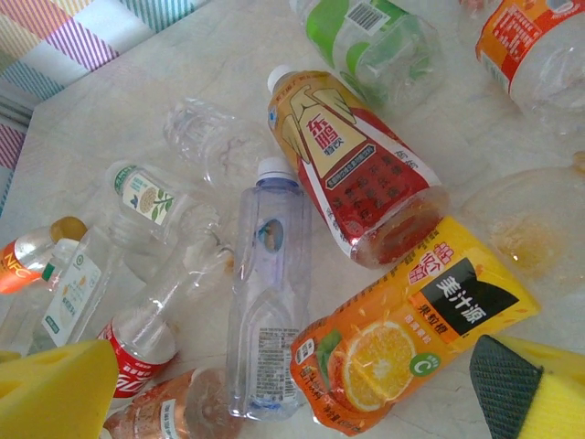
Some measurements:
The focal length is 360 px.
Measured from the camera, the spot at [201, 140] sits behind the red-labelled bottle at [352, 165] by 0.086 meters.
Looking at the spot at [544, 331] and the spot at [103, 205], the camera sits closer to the spot at [544, 331].
The image puts the orange juice bottle at [411, 338] at a depth of 0.174 meters.
Between the spot at [148, 18] and the spot at [241, 386], the one lying at greater depth is the spot at [148, 18].
The spot at [420, 196] appears at a camera distance of 0.188 meters.
From the spot at [103, 205] to the red-labelled bottle at [352, 165] it is 0.387 meters.
Relative to the camera, the spot at [544, 58] sits at a depth of 0.182 meters.
